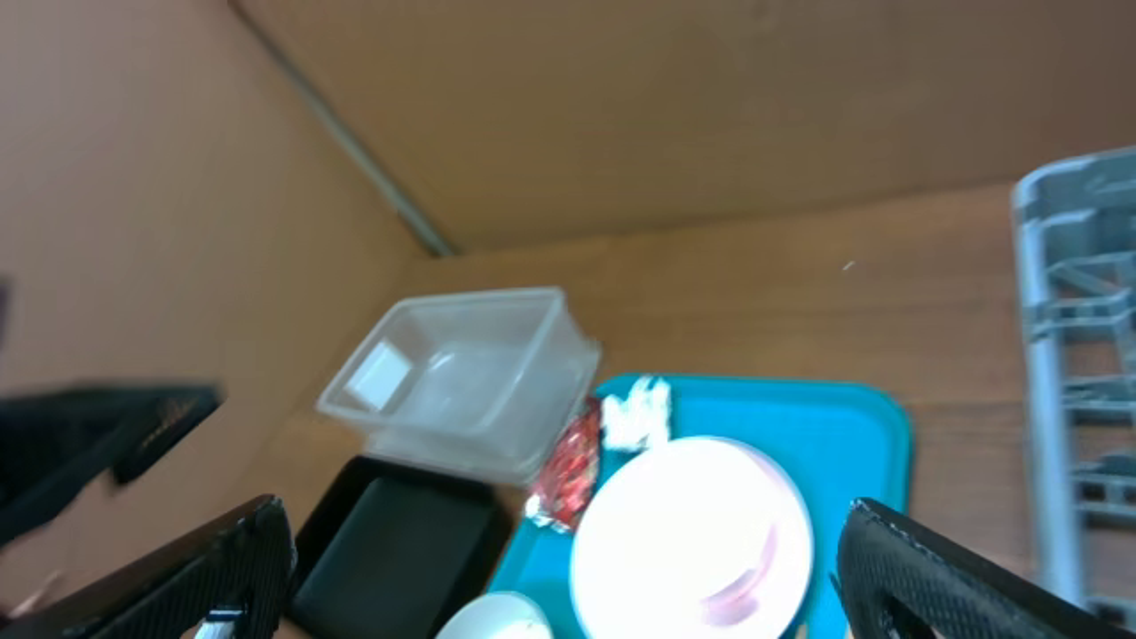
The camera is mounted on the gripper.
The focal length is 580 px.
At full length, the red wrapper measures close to 11 cm.
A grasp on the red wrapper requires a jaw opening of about 5 cm.
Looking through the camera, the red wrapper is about 53 cm away.
